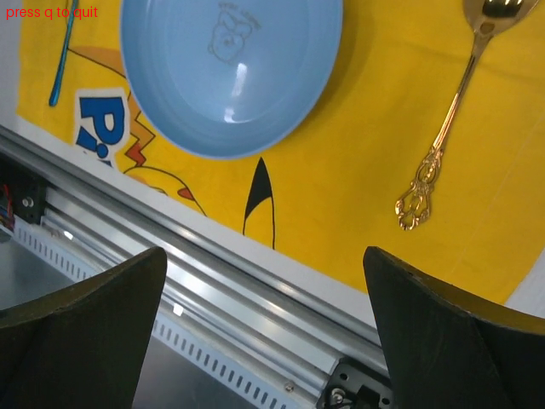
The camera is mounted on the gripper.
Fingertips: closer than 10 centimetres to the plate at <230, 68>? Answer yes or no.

No.

